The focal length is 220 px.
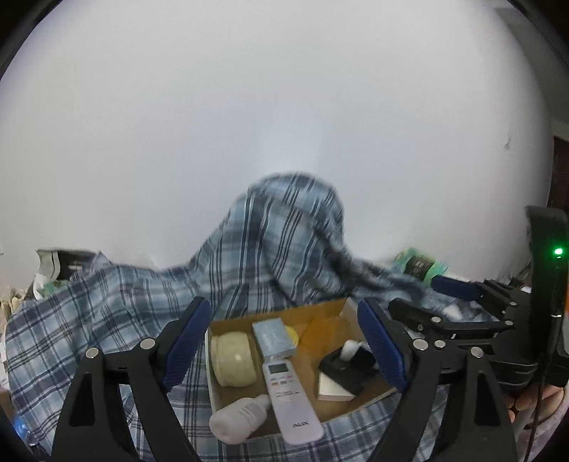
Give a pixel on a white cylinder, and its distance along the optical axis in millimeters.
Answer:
[350,349], 254 millimeters

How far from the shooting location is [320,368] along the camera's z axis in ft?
0.812

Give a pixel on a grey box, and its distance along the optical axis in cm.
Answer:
(274, 336), 29.2 cm

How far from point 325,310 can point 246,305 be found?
0.136 metres

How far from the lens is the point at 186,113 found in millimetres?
310

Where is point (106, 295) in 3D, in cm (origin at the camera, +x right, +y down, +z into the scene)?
(-27.6, 8.6, 24.7)

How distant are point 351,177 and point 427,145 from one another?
0.882 feet

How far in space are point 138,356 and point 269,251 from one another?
9.11 inches

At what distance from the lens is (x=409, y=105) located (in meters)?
0.398

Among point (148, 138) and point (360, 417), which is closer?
point (360, 417)

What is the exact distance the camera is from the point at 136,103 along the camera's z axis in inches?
10.61

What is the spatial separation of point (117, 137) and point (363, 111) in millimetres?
495

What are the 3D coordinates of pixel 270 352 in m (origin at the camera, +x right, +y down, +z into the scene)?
(-0.020, 0.150, 0.266)

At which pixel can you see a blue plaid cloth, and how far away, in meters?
[117, 306], 0.247 meters

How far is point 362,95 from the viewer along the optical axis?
0.369m

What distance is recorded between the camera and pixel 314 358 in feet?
0.956

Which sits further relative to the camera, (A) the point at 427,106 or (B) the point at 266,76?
(A) the point at 427,106

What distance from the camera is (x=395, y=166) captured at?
0.462m

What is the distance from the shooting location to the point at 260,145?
0.373 meters

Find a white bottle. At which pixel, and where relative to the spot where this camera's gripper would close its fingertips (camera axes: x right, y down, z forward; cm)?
(238, 419), offset (-4.1, 12.8, 1.5)

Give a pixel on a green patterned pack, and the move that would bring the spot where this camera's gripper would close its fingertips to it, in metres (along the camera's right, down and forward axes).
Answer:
(420, 265), offset (0.325, 0.026, 0.320)

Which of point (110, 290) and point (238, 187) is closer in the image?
point (110, 290)

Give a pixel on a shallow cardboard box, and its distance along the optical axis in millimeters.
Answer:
(322,306), 350 millimeters
